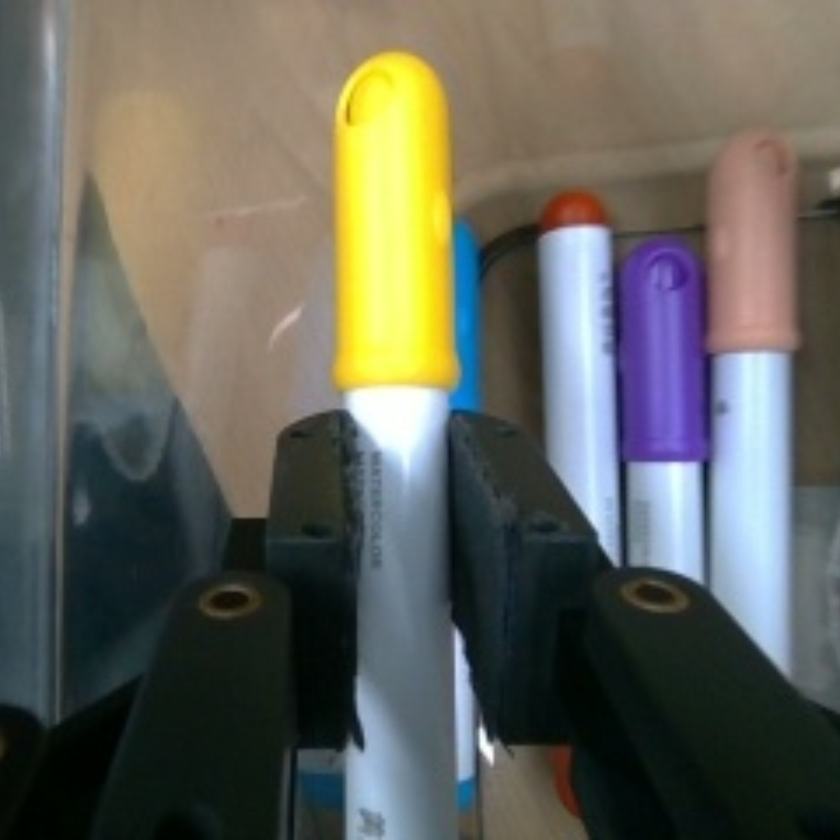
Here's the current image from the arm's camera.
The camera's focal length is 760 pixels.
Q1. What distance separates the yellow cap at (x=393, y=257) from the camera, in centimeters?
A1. The yellow cap at (x=393, y=257) sits about 10.8 centimeters away.

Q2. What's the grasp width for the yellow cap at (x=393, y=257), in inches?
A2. Around 0.7 inches across.

